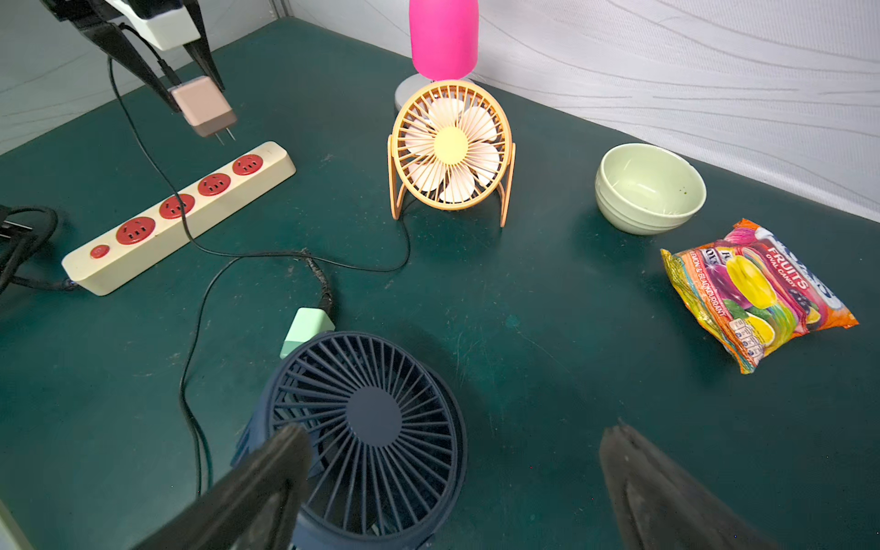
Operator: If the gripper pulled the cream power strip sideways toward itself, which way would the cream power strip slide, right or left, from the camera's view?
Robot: right
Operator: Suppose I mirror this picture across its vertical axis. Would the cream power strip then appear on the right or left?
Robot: right
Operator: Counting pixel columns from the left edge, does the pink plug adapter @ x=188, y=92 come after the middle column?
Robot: no
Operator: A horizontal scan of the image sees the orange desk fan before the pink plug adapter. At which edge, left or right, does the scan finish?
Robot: left
